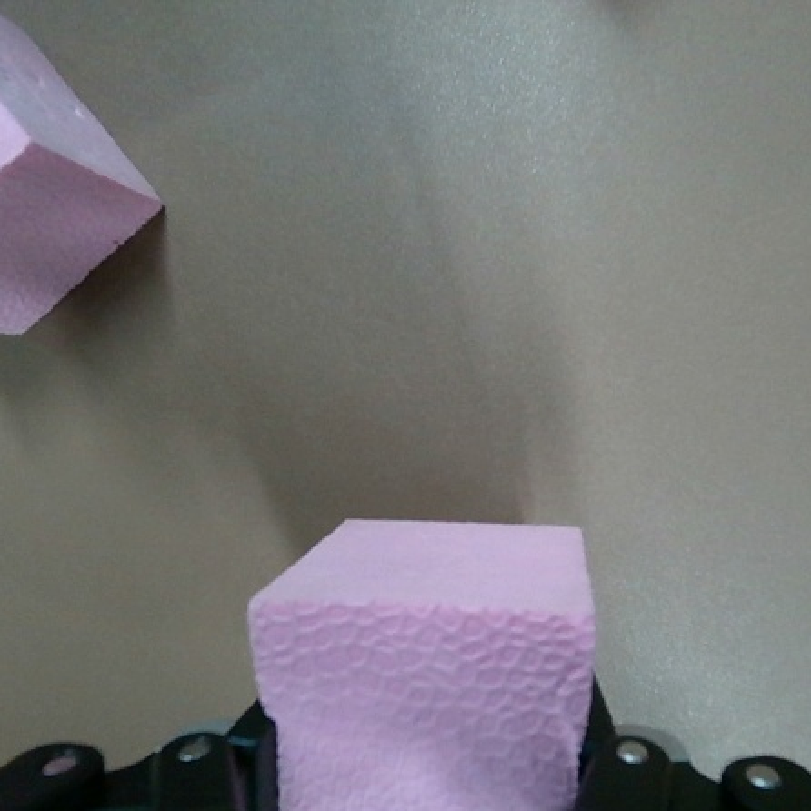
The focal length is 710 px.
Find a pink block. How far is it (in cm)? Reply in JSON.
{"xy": [426, 646], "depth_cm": 11.5}
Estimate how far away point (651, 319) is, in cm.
20.4
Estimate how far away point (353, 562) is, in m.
0.14
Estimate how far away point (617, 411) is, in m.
0.21
